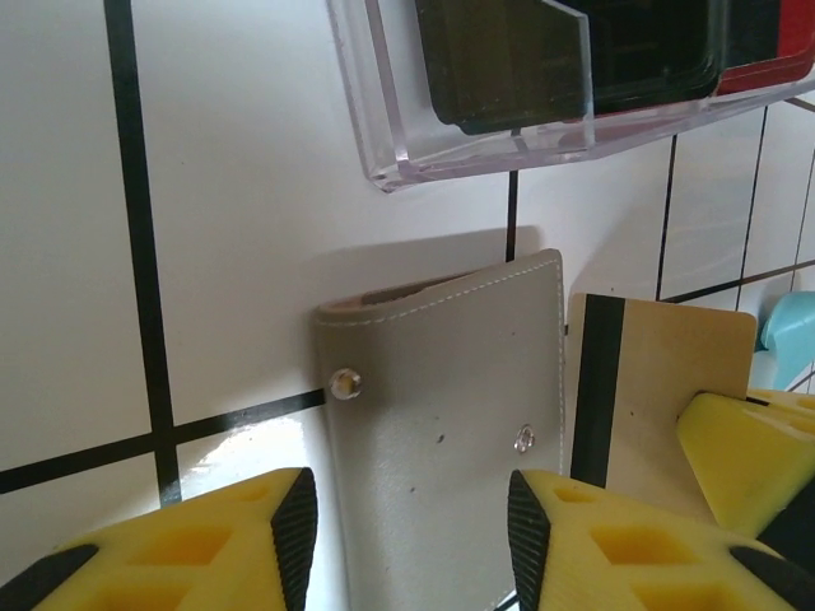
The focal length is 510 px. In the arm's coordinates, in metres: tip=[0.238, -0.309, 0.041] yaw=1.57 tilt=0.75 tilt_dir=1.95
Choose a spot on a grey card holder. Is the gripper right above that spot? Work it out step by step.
Grey card holder: pixel (446, 420)
Where the gripper would land: (335, 442)
Offset right in the picture ≈ 0.029 m
Offset up in the picture ≈ -0.001 m
Picture right, in the arm's axes = (cos(yaw), sin(yaw)) = (cos(1.57), sin(1.57)) = (0.001, 1.000)
Picture up, in the arm's axes = (-sin(yaw), cos(yaw)) = (-1.000, 0.001)
Move = offset right × picture right + offset up × picture up = 0.029 × (0.001, 1.000) + (-0.001) × (-1.000, 0.001) = (0.001, 0.029) m
New position = tip + move = (0.238, -0.309) + (0.001, 0.029) = (0.239, -0.280) m
Distance to move = √(0.001² + 0.029²) = 0.029 m
Lined up (within 0.02 m)? 0.029 ≥ 0.02, so no
